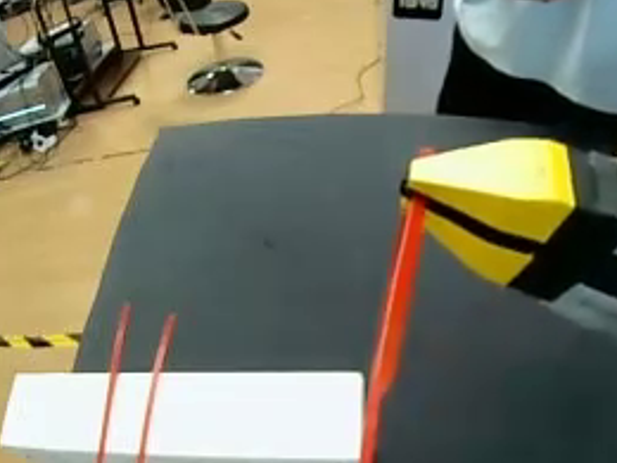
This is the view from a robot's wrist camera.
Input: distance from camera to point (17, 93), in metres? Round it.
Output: Roughly 2.16 m from the viewpoint.
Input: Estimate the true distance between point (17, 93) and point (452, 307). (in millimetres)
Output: Around 2444 mm, point to point.
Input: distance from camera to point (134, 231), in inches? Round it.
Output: 24 in.
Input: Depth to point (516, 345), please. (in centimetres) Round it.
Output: 45 cm or so.
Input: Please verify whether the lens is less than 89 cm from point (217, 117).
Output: Nope
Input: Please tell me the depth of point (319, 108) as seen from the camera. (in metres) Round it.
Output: Roughly 2.18 m.
